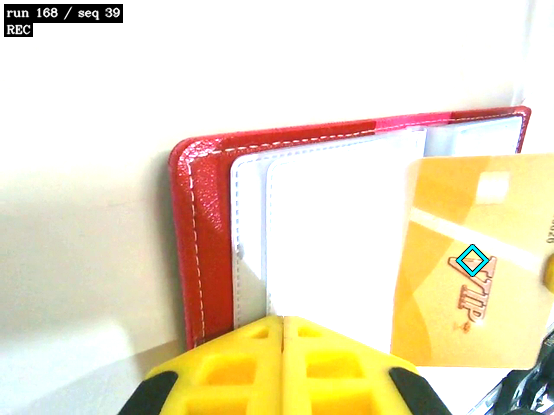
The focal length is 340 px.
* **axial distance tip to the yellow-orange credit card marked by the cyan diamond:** 0.028 meters
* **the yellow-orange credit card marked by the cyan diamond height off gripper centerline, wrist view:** up 0.005 meters
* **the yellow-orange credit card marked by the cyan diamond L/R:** right
